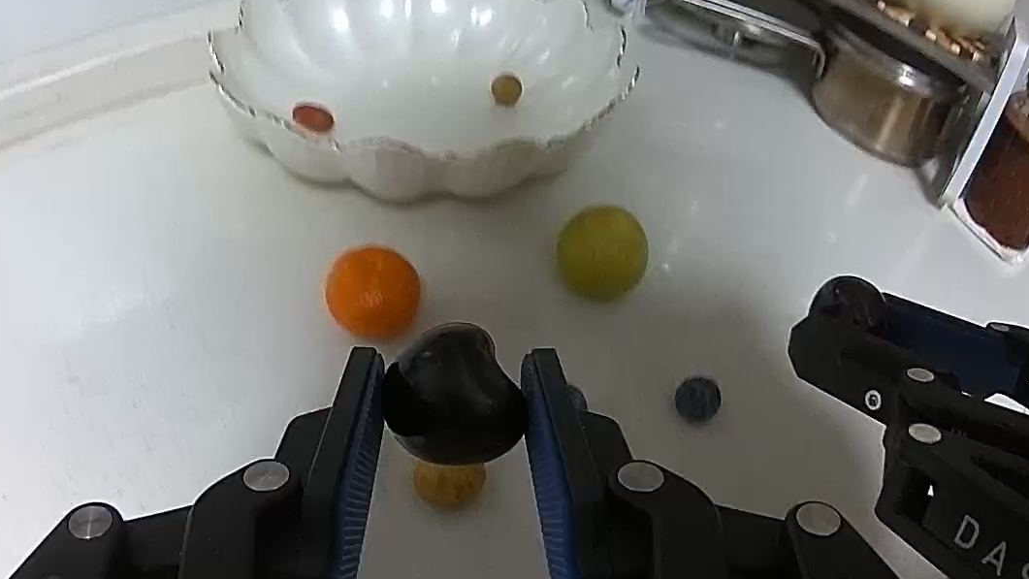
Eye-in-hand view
Checking: how far is the scalloped white bowl at [401, 55] from my camera right now? Report lengths in inches. Return JSON.
Answer: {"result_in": 18.9}
distance from camera to the orange at [369, 288]? Report lengths in inches. Return JSON.
Answer: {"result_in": 10.4}
Is the breadth of the yellow-green fruit at [601, 248] smaller than 3 inches? Return JSON.
Answer: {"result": true}
